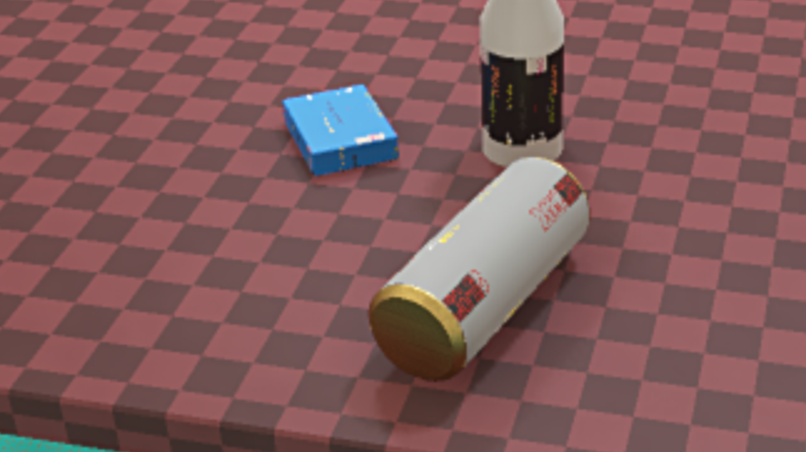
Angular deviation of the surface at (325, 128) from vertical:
90°
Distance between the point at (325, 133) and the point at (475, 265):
20.2 cm
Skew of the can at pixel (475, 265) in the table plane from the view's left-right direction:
58°
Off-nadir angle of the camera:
56°
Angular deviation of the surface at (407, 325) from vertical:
0°
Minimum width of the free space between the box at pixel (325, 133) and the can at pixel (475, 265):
9.5 cm
